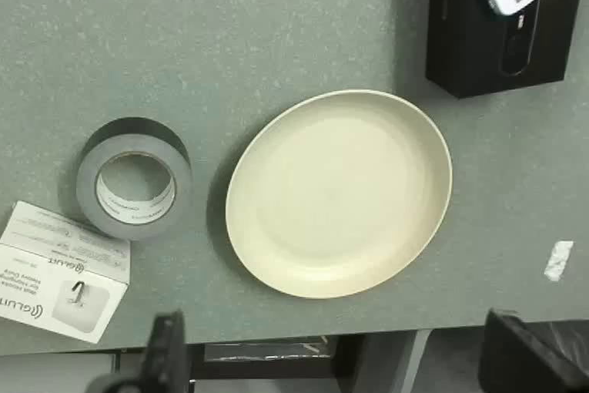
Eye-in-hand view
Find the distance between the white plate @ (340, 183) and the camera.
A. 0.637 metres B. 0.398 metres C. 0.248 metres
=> A
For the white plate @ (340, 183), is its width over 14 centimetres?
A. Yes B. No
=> A
